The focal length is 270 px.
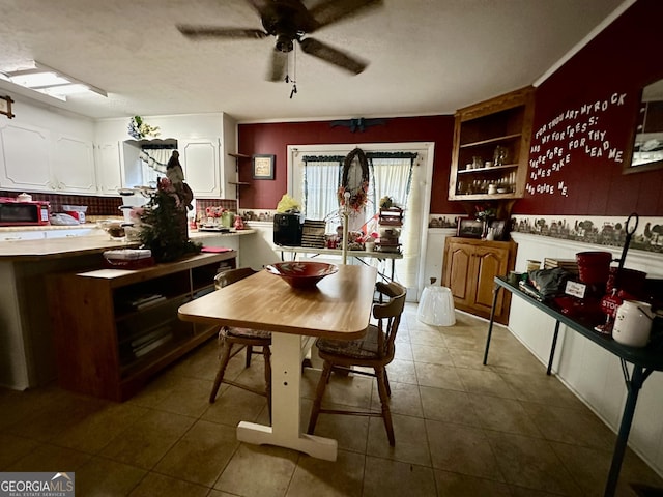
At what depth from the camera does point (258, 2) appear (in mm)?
1593

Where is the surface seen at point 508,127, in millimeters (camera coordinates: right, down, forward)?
(2051, -1402, 3100)

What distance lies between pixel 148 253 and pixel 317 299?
129cm

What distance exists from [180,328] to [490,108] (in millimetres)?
3837

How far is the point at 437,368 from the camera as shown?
6.89 ft

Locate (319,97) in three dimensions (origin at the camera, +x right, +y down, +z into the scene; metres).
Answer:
(-0.14, -1.73, 3.07)

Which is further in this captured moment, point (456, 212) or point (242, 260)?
point (242, 260)

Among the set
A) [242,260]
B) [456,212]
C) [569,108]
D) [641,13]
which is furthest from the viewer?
[242,260]

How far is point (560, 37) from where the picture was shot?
195 centimetres

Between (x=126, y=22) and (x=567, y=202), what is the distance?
350cm

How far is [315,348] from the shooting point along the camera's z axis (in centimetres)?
204

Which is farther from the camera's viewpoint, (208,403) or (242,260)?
(242,260)

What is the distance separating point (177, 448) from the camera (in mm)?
1315

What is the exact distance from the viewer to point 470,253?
3076 mm

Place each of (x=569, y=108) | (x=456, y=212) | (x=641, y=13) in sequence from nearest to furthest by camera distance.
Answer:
(x=641, y=13)
(x=569, y=108)
(x=456, y=212)

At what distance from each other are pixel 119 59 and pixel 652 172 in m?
3.89

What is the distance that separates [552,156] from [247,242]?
376 cm

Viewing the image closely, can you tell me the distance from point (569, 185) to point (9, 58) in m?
4.83

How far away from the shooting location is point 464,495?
1135mm

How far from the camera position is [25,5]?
67.6 inches

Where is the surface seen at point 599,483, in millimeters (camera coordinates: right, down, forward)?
(1209, 1059, 1205)

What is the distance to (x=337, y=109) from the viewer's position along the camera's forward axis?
11.2ft

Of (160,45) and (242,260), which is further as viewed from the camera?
(242,260)
